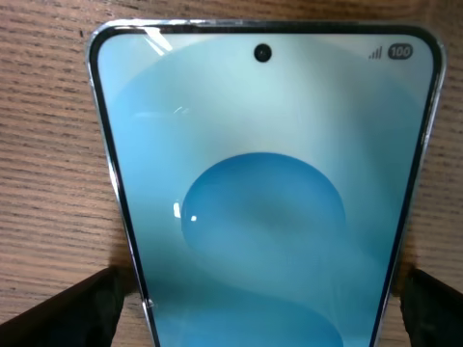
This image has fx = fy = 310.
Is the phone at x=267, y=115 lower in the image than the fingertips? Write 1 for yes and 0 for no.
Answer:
0
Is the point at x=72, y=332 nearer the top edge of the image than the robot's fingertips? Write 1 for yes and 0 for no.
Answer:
0
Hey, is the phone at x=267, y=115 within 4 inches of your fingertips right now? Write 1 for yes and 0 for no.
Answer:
1
